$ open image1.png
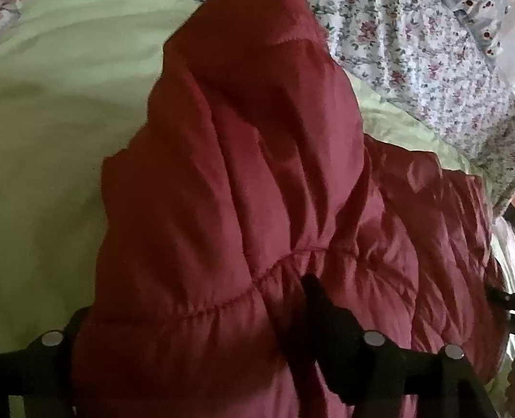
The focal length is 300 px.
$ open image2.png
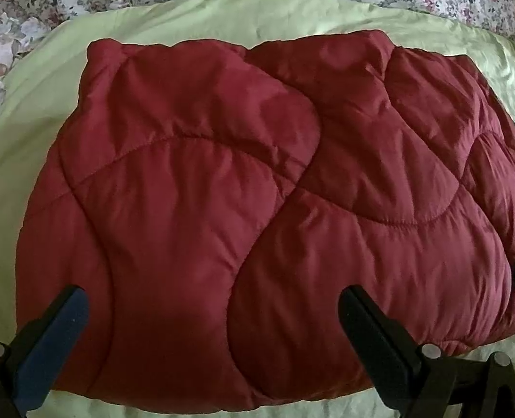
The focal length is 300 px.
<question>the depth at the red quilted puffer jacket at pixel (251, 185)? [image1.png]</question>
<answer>9.5 cm</answer>
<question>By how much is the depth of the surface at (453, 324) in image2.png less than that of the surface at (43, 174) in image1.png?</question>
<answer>4.0 cm</answer>
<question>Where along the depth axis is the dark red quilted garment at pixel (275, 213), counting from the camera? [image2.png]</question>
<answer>16.5 cm</answer>
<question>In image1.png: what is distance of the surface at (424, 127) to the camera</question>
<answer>66.7 cm</answer>
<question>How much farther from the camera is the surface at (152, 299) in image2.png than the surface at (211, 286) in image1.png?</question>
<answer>5.3 cm</answer>
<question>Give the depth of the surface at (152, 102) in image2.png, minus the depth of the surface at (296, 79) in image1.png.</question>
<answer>9.5 cm</answer>
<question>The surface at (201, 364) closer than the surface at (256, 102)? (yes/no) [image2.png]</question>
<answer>yes</answer>
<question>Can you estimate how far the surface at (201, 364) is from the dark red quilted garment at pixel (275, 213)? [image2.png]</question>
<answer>8.9 cm</answer>
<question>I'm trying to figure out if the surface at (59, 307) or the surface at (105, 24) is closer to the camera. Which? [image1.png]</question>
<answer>the surface at (59, 307)</answer>
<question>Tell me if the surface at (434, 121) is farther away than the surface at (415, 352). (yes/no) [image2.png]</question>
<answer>yes</answer>
